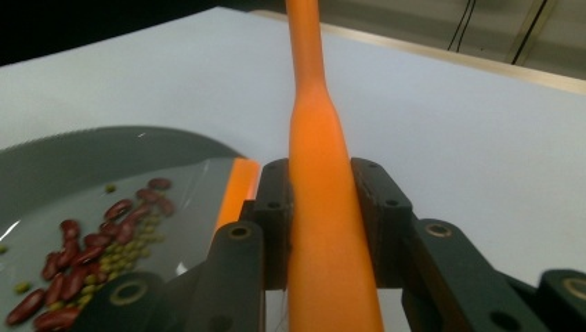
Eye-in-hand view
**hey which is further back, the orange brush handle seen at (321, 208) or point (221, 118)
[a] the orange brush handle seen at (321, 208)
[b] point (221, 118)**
b

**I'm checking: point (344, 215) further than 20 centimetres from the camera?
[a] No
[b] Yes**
a

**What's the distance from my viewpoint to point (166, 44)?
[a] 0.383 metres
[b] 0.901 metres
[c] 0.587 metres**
a

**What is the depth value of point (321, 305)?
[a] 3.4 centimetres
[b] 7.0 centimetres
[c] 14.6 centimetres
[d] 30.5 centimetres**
b

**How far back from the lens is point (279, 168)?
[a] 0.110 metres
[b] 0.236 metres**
a

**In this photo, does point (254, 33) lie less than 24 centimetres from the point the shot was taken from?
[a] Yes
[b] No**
b

